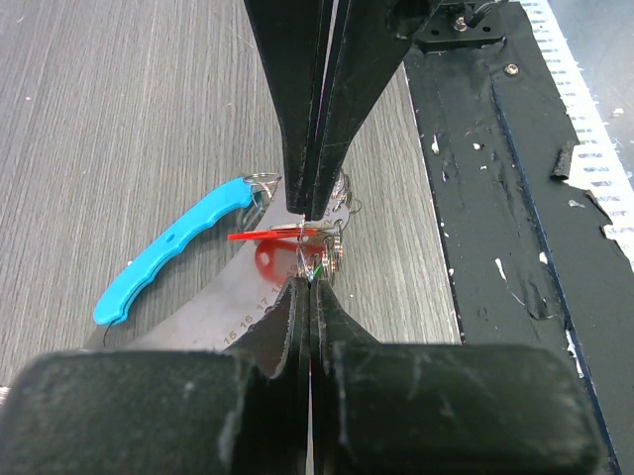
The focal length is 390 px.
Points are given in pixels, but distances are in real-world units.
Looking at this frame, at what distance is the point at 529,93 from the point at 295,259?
231mm

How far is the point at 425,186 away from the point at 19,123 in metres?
0.297

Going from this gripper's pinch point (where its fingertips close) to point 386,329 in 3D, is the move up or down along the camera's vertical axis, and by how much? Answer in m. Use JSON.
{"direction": "down", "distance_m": 0.032}

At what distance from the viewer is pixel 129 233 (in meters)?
0.245

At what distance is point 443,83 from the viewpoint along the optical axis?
289 mm

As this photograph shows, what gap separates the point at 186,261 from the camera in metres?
0.236

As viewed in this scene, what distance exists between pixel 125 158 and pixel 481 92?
26.1cm

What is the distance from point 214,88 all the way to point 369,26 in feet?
0.786

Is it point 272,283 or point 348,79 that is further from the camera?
point 272,283

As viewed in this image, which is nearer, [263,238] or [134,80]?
[263,238]

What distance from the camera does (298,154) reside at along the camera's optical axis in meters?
0.115

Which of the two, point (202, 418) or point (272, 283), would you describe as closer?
point (202, 418)

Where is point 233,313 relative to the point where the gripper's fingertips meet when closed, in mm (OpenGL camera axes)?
(-32, -13, -14)

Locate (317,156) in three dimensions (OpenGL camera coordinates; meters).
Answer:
(0.000, 0.024, -0.115)

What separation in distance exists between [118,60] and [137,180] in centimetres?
11.9

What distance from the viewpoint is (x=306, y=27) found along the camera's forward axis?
0.272ft

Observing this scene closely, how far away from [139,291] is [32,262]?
0.081 m

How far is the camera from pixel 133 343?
0.686ft

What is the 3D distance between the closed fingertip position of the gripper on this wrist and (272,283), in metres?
0.021

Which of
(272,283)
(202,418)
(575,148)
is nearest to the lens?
(202,418)

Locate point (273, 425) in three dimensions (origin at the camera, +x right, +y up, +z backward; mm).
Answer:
(-6, -27, -56)

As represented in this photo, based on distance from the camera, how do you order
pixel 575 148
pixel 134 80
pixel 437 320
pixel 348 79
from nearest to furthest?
pixel 348 79 → pixel 437 320 → pixel 575 148 → pixel 134 80

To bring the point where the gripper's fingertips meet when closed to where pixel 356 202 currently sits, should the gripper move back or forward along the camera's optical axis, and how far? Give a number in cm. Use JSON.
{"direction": "forward", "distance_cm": 10.1}

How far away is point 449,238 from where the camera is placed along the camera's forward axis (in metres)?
0.238

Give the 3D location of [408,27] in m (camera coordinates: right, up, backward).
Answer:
(0.019, 0.045, -0.081)

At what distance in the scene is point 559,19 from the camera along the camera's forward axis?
31.3cm

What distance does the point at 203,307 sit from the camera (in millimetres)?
175
